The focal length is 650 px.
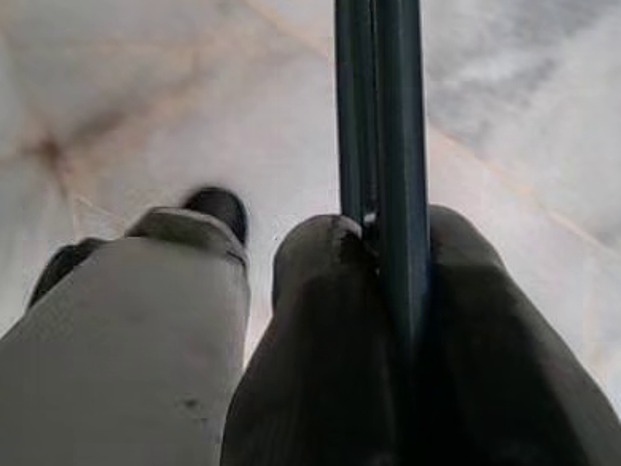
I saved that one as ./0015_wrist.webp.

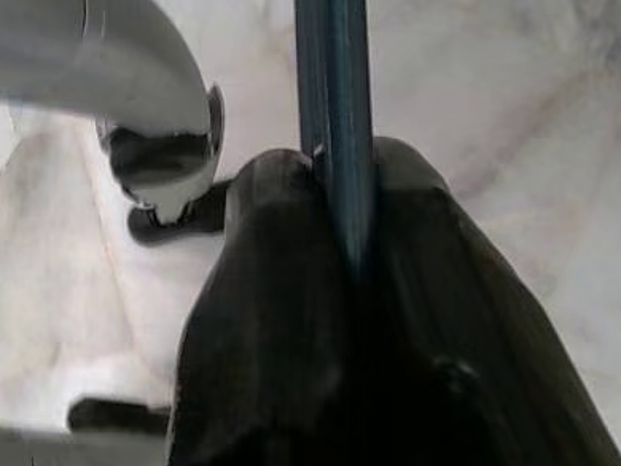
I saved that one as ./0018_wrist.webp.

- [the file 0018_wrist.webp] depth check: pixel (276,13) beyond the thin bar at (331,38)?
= Yes.
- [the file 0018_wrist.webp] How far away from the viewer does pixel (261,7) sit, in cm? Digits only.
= 95.4
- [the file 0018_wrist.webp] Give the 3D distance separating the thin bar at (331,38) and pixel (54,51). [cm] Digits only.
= 27.8
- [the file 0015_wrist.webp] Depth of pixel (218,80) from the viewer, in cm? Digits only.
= 58.0
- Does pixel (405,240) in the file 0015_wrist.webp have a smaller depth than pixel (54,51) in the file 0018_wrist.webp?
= Yes.
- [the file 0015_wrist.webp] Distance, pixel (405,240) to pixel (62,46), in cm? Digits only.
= 57.6
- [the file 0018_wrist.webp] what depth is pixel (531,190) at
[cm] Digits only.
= 85.7
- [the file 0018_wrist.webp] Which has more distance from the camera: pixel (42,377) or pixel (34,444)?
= pixel (42,377)
